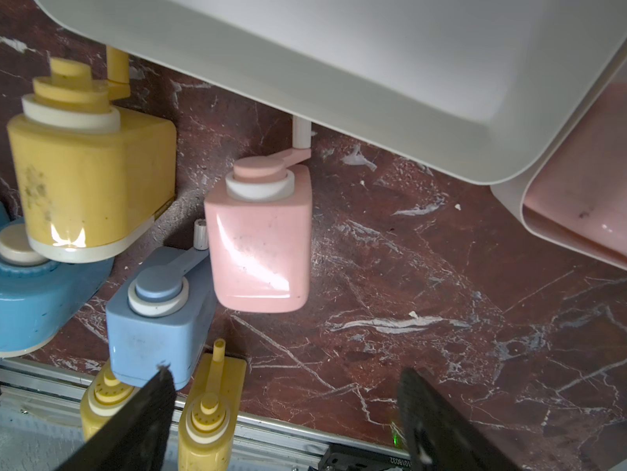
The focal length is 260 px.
**Question:** Along the viewing direction, how far away is pixel (423, 223) in cm? Tell me briefly.
**Answer:** About 21.7cm.

**Question:** Tell me the distance from the viewpoint to pixel (280, 32). (in cm) Tell me briefly.
**Answer:** 15.3cm.

**Question:** Does pixel (150, 80) fall at a range of less than 7cm from the camera? Write 1 for yes and 0 for no.
**Answer:** 0

**Question:** Of the two, pixel (523, 298) and pixel (163, 78), which is closest to the camera? Tell me briefly.
**Answer:** Should be pixel (163, 78).

**Question:** I want to know how far pixel (549, 26) is from pixel (38, 409). (in cm) Tell me briefly.
**Answer:** Just about 58.2cm.

